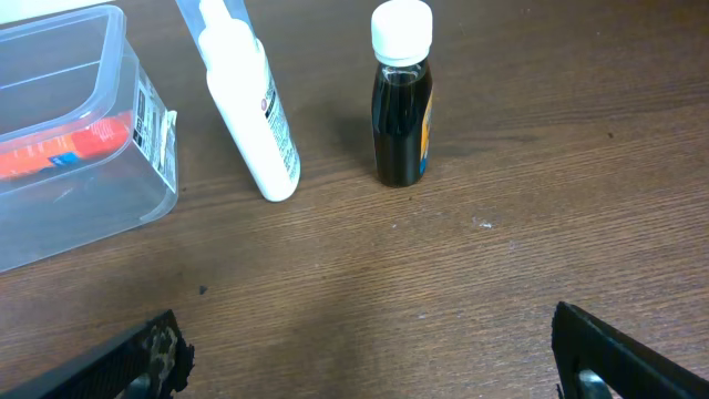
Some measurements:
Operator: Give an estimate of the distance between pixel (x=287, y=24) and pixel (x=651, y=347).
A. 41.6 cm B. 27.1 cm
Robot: A.
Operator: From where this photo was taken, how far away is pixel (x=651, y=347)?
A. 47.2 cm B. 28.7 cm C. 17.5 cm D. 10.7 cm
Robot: C.
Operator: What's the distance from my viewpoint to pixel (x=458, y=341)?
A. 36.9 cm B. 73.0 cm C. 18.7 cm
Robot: C.
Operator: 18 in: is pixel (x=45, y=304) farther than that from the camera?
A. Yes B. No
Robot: B.
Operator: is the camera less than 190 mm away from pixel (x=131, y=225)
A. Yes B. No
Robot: B.
